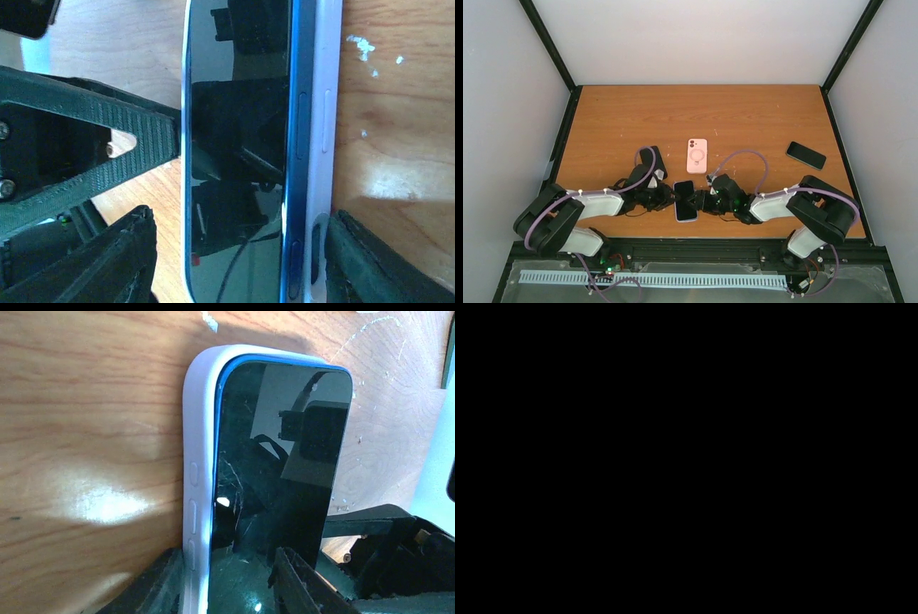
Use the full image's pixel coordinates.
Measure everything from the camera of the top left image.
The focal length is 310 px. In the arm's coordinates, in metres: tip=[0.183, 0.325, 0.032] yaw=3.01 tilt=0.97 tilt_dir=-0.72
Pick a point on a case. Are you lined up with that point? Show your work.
Case: pixel (327, 84)
Going straight down, the gripper lands at: (254, 216)
Error right in the picture ≈ 0.022 m
Error up in the picture ≈ 0.041 m
Picture right, in the arm's axes = (cos(yaw), sin(yaw)) = (cos(3.01), sin(3.01)) = (-0.991, 0.131)
Picture up, in the arm's axes = (-sin(yaw), cos(yaw)) = (-0.131, -0.991)
Move = error right * picture right + error up * picture up = 0.022 * (-0.991, 0.131) + 0.041 * (-0.131, -0.991) = (-0.027, -0.038) m
Goal = tip + move = (0.183, 0.325) + (-0.027, -0.038) = (0.156, 0.287) m
Distance to move = sqrt((-0.027)^2 + (-0.038)^2) = 0.047 m
Lined up (within 0.02 m)? 0.047 >= 0.02, so no
